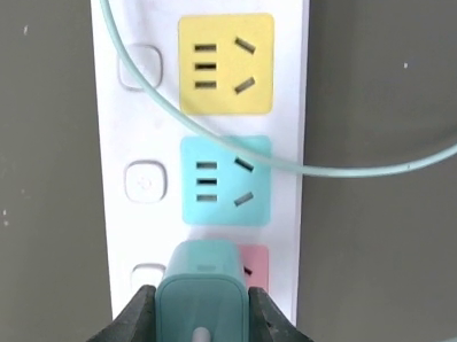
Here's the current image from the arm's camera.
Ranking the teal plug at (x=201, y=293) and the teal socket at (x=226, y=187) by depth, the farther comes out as the teal socket.
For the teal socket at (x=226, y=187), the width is 3.3 centimeters.
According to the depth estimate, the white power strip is 17.3 centimeters from the camera.
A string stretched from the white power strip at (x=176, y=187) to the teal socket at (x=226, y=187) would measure 2.0 centimeters.
